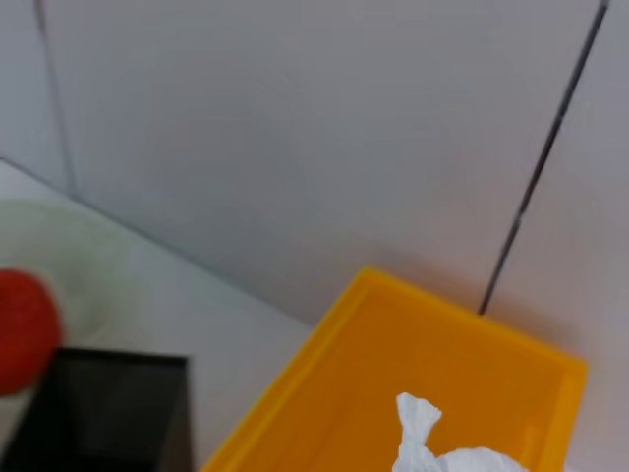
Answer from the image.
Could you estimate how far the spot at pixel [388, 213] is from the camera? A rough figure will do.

Roughly 38cm

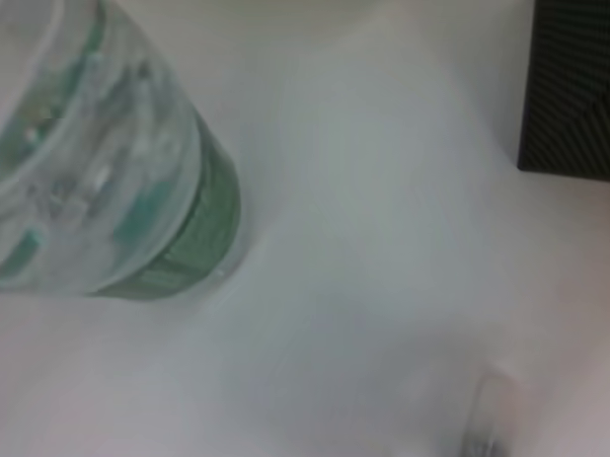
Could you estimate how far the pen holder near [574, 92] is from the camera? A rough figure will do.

Roughly 16cm

